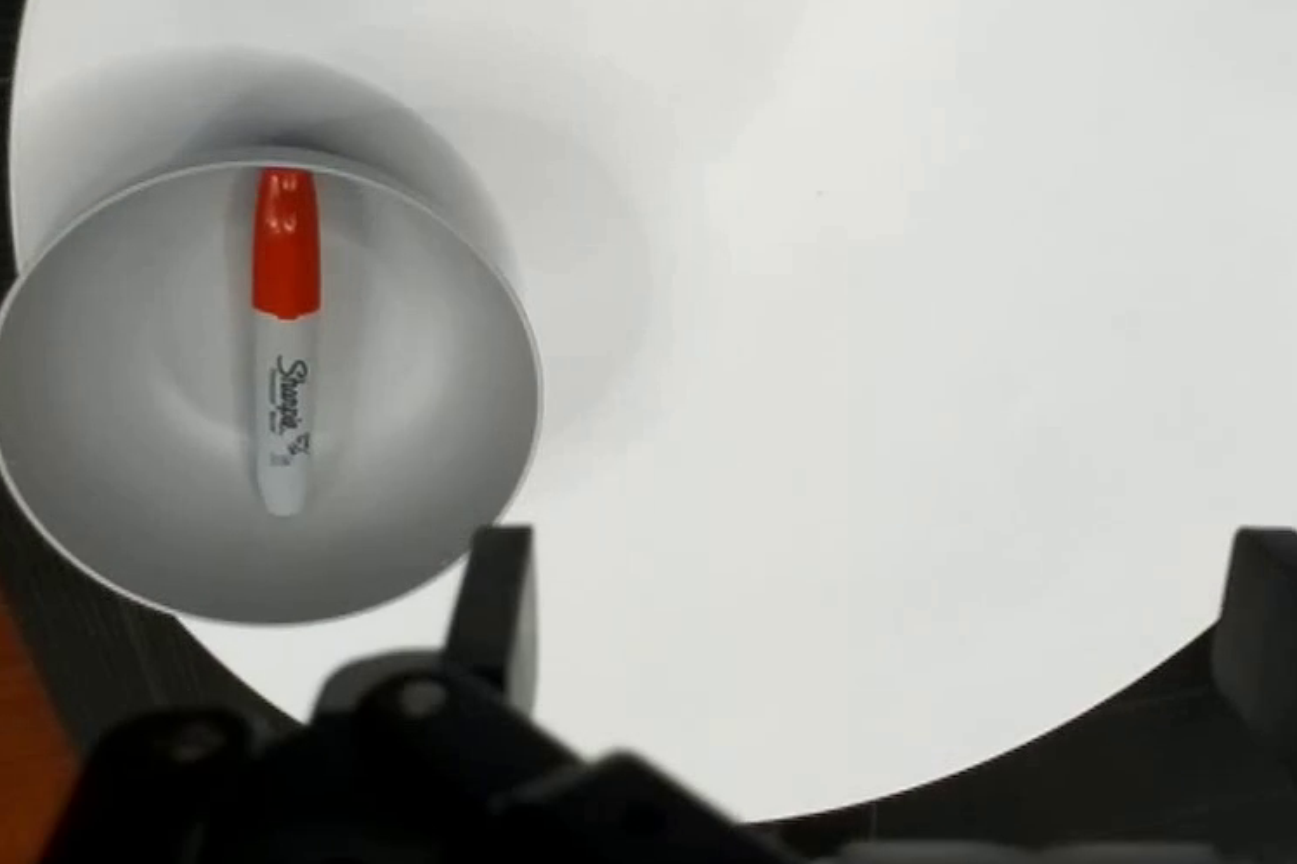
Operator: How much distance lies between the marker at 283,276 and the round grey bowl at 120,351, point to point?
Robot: 6.7 centimetres
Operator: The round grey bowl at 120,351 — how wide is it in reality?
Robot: 16.4 centimetres
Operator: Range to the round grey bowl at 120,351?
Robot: 43.5 centimetres
